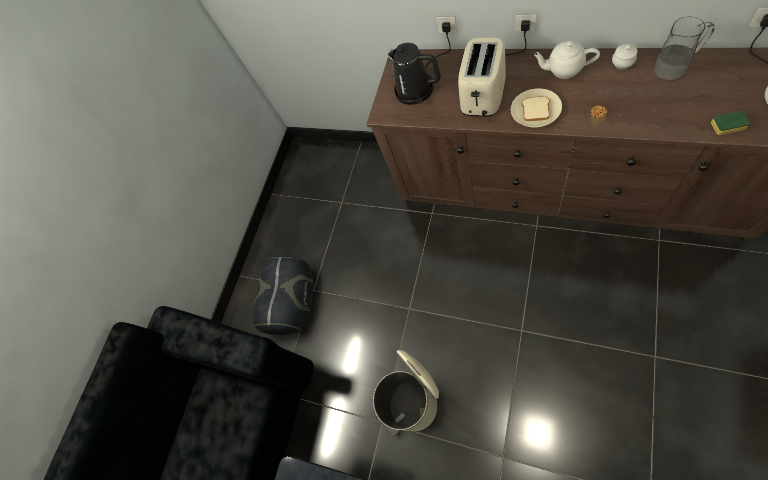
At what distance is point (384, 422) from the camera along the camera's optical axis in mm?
1913

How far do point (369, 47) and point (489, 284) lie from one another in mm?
1388

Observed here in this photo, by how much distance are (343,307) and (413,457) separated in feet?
2.851

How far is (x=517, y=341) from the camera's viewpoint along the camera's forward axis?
222.5cm

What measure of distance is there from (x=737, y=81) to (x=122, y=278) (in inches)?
105.25

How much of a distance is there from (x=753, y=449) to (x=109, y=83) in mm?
3089

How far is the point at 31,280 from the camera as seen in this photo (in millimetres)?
1639

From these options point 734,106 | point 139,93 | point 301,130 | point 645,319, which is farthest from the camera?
point 301,130

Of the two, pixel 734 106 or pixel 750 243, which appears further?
pixel 750 243

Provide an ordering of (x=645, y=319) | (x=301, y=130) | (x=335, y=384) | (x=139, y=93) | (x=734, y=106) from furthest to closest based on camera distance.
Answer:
1. (x=301, y=130)
2. (x=335, y=384)
3. (x=645, y=319)
4. (x=139, y=93)
5. (x=734, y=106)

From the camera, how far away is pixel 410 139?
2.065m

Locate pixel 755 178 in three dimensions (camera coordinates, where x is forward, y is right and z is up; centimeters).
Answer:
(171.6, 145.9, 24.2)

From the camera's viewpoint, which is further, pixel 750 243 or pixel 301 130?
pixel 301 130

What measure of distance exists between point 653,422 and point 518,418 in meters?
0.577

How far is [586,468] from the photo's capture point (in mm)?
1937

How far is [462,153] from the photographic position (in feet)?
6.722

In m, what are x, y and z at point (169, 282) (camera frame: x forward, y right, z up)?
(2.272, -1.115, -0.221)

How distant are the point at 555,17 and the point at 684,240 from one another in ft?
4.288

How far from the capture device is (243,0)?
213.7 centimetres

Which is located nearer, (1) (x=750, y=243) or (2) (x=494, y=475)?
(2) (x=494, y=475)

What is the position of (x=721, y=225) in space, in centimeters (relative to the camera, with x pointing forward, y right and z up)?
(206.8, 159.7, 6.9)

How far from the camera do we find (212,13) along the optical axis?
89.35 inches

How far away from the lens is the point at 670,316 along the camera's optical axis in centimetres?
210.1
